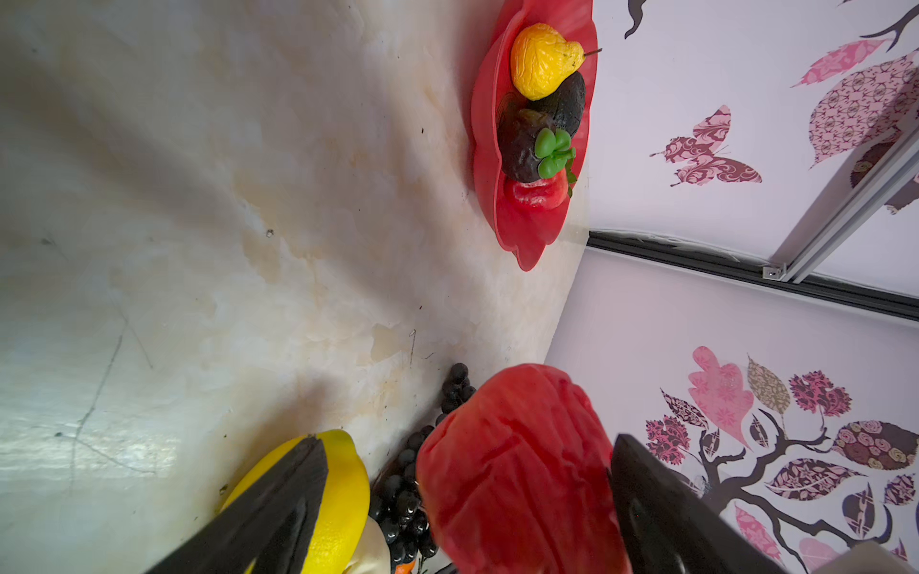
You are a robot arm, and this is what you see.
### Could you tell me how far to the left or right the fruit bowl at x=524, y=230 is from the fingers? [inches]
Right by 2.7 inches

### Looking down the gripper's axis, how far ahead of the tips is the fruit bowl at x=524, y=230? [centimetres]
About 27.7 centimetres

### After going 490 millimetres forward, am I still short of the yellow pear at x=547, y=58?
Nope

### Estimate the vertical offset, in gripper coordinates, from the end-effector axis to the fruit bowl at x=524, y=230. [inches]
Down by 1.2 inches

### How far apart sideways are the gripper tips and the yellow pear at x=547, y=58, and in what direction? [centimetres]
Right by 7.1 centimetres

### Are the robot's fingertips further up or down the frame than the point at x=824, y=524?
Up

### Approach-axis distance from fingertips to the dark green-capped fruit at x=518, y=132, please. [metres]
About 0.242 metres

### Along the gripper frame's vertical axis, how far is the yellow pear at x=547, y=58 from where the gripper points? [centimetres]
Up by 11.9 centimetres

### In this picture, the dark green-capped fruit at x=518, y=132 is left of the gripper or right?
Right

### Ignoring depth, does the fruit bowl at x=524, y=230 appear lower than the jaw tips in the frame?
Nope

